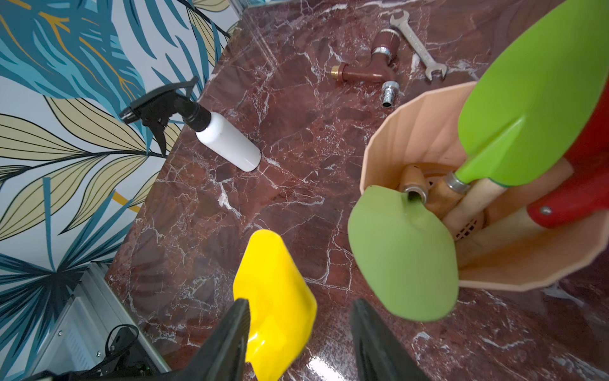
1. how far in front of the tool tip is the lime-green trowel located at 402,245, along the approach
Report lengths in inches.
~1.5 in
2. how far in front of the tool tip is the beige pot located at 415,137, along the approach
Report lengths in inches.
~5.9 in
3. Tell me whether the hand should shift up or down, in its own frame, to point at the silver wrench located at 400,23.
up
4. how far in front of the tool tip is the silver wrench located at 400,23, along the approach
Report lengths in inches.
~14.2 in
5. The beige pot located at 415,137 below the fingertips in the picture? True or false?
false
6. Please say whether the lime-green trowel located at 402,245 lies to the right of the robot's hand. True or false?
true
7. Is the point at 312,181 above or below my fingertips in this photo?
above
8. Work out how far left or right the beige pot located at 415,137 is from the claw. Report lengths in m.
right: 0.115 m
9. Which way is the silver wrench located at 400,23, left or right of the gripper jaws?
right
